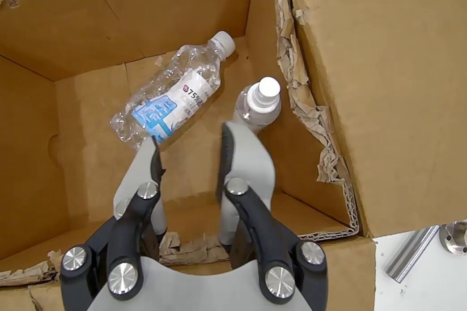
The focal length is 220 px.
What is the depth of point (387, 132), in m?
0.127
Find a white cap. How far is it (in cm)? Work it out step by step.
Pixel: (222, 39)
Opposite edges: (217, 33), (232, 53)
Apparent span = √((232 - 217)² + (53 - 33)²) = 25 px
True span ≈ 3.1 cm
Distance = focal length · true span / apparent span = 220 · 3.1 / 25 = 27.3 cm
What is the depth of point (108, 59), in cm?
30.9
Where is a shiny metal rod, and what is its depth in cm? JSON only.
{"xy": [405, 258], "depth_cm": 24.6}
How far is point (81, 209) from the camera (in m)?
0.304
